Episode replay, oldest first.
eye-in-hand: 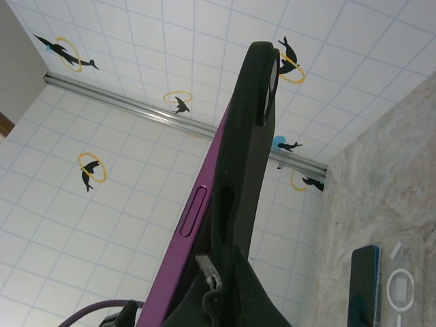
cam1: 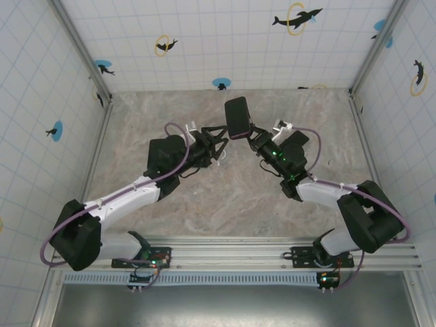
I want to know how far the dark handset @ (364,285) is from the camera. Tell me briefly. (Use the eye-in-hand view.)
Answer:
Somewhere near 42.4 centimetres.
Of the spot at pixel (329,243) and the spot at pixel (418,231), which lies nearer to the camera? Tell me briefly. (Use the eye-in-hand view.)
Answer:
the spot at pixel (418,231)
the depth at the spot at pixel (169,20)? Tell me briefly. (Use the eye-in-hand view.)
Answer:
About 55.4 centimetres from the camera.
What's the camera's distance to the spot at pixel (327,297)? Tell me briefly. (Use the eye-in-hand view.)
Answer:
Somewhere near 53.9 centimetres.
